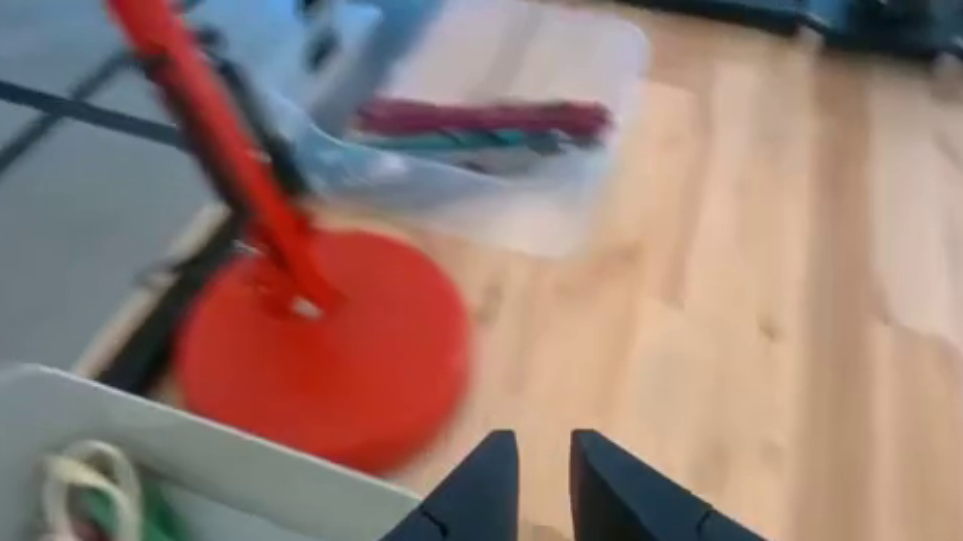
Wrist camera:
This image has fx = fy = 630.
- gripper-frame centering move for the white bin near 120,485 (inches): left 6.8 and down 3.6
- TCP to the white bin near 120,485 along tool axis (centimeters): 13.9
